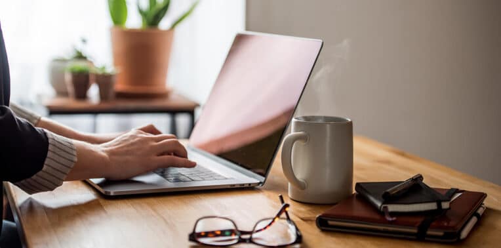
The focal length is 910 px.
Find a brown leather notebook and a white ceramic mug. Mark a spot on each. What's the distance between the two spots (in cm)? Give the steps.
Brown leather notebook: pixel (407, 222), depth ≈ 92.6 cm
White ceramic mug: pixel (319, 159), depth ≈ 104.8 cm
Gap in the image plane ≈ 10.1 cm
Depth gap = 104.8 - 92.6 = 12.2 cm
Straight-line distance = sqrt(gap in the image plane^2 + depth gap^2) = sqrt(10.1^2 + 12.2^2) = 15.8 cm
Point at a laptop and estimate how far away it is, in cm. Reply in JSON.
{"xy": [237, 119], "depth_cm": 128.4}
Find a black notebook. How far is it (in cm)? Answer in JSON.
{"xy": [404, 201], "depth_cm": 95.3}
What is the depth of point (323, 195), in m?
1.052
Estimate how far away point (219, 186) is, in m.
1.111
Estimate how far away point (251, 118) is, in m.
1.252
